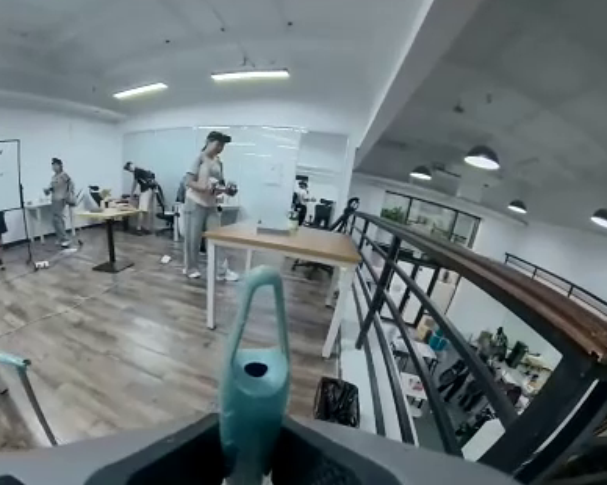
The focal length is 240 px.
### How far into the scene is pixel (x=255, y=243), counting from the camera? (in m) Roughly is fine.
1.46 meters

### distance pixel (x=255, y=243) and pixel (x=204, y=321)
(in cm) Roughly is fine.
84 centimeters

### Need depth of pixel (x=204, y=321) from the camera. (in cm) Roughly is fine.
172 centimeters

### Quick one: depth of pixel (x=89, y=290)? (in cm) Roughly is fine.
177 centimeters

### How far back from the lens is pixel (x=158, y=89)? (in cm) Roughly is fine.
461 centimeters

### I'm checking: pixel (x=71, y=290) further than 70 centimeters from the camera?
yes

